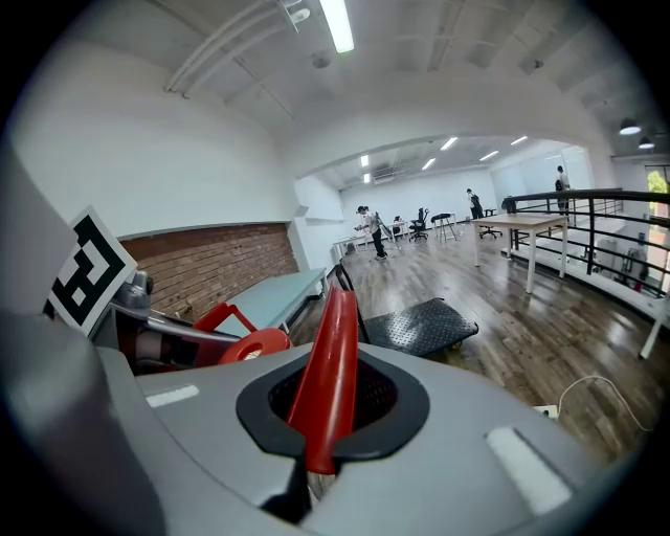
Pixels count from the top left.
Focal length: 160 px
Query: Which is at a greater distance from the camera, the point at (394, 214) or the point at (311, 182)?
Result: point at (394, 214)
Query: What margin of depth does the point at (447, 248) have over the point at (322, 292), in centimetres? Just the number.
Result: 61
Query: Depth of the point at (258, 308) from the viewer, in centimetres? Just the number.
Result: 87
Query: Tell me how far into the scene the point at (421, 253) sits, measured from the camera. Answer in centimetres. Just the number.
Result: 353
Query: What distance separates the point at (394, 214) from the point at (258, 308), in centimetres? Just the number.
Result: 676
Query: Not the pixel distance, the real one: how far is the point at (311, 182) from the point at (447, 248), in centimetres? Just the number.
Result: 376
